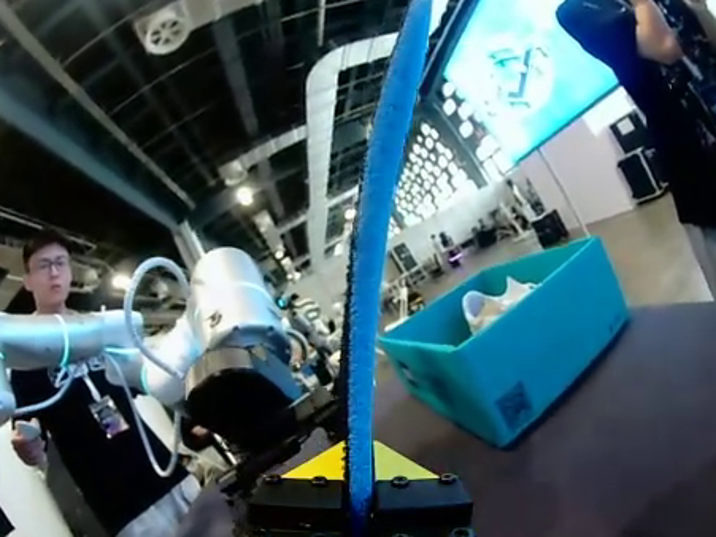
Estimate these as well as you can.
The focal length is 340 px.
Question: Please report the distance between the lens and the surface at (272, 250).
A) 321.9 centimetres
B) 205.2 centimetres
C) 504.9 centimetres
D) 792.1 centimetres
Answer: D

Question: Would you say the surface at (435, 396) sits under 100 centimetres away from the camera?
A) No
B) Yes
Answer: B

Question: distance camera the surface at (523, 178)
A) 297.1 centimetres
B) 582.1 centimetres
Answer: B

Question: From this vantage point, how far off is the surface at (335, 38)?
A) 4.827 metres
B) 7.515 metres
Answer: A

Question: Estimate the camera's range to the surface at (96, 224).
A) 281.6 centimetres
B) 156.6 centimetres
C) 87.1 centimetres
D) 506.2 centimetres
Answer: D

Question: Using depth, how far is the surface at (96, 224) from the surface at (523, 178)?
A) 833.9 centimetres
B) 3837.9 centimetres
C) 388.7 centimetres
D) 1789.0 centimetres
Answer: A

